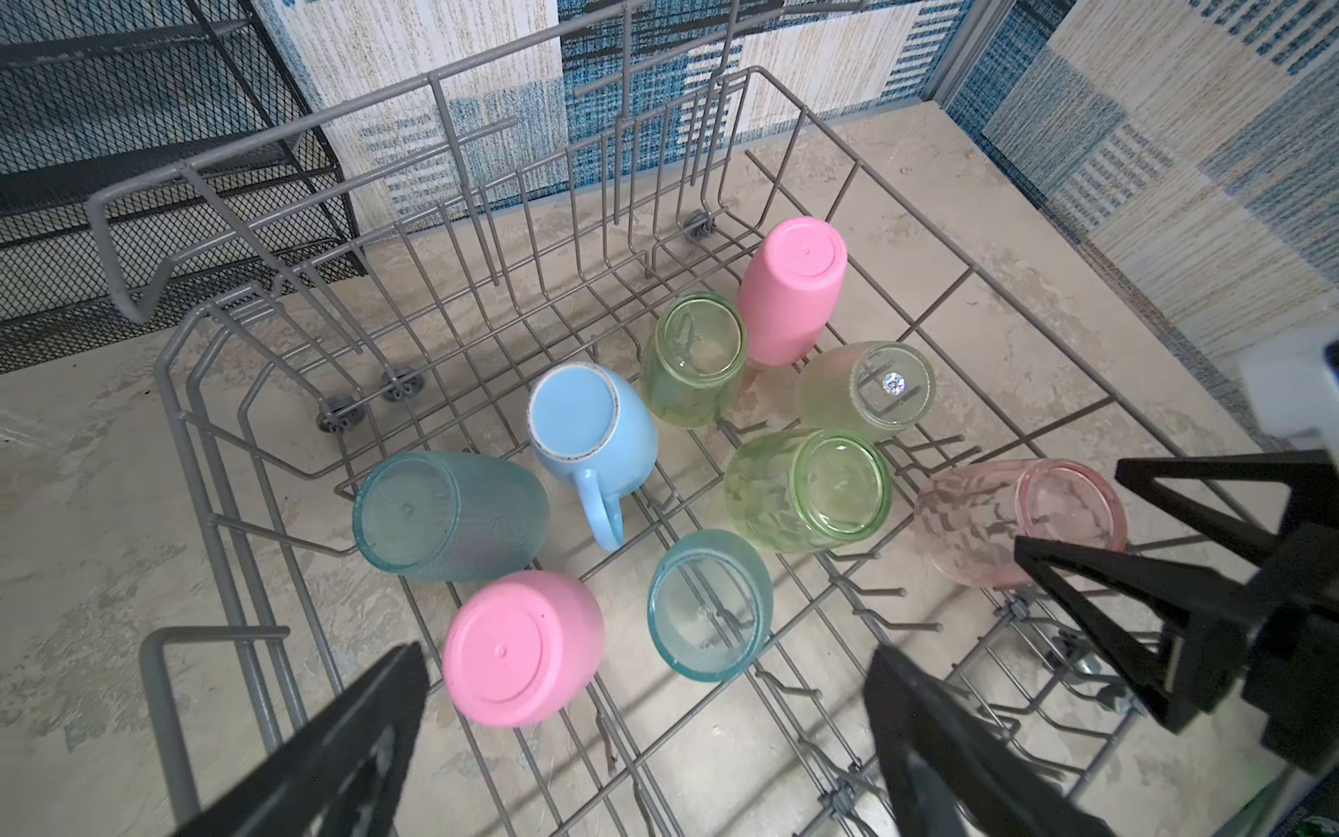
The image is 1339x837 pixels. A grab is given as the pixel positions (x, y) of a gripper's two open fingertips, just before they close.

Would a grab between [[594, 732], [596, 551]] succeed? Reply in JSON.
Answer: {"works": false, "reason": "slips"}

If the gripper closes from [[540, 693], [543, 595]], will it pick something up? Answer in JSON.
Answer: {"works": false, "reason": "too_narrow"}

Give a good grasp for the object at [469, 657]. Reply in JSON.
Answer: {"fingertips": [[520, 750], [539, 551]]}

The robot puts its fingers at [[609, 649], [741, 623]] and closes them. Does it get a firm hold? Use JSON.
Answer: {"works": false, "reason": "finger_hits_object"}

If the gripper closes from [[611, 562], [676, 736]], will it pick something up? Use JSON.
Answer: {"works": false, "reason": "slips"}

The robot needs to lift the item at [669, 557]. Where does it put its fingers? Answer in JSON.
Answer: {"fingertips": [[664, 529], [764, 672]]}

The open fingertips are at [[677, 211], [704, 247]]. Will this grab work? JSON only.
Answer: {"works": true}

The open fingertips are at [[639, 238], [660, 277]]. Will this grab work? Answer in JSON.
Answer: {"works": false, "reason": "off_balance"}

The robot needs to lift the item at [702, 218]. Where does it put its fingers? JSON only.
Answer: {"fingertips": [[676, 211], [713, 249]]}

